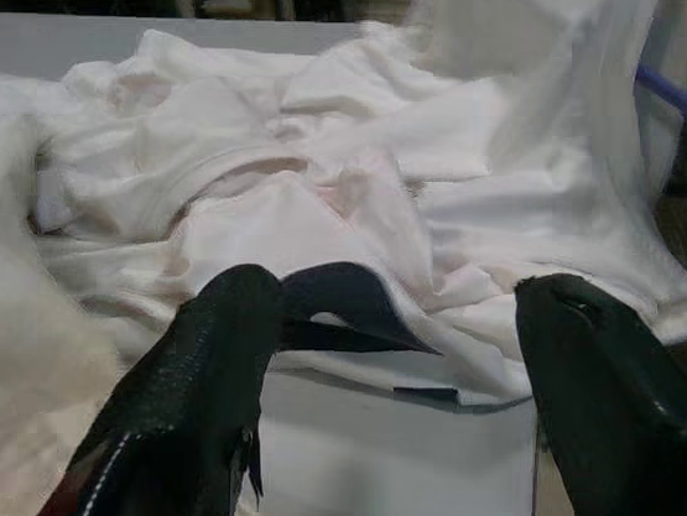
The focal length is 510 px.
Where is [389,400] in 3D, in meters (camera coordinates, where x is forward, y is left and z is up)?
(0.189, -0.017, -0.053)

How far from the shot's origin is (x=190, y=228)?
22.8 centimetres

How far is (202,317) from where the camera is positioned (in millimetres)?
77

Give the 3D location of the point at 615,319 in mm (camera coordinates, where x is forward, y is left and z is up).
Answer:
(73, -40, -9)

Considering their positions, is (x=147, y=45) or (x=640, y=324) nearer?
(x=640, y=324)

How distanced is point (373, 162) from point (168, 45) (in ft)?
1.046

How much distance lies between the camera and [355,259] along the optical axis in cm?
19.5

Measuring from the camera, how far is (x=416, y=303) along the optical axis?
7.44 inches

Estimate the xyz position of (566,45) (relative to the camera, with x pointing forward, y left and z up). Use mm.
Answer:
(273, -123, 118)

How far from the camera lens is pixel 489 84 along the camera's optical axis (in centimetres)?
34.1

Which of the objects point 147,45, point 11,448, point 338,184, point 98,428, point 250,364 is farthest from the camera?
point 147,45

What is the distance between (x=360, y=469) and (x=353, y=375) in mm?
34

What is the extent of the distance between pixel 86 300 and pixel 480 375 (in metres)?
0.166

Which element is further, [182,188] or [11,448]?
[182,188]

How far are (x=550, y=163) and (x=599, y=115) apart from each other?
3.7 centimetres

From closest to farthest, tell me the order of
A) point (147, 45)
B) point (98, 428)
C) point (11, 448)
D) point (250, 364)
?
point (98, 428), point (250, 364), point (11, 448), point (147, 45)

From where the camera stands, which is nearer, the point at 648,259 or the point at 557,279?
the point at 557,279

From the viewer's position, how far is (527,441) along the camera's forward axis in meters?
0.177

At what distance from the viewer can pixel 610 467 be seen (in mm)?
66

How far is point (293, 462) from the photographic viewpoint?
0.569 feet

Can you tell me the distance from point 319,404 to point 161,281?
0.083 m

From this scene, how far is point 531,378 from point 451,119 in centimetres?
25.3

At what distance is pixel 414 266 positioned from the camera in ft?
0.627
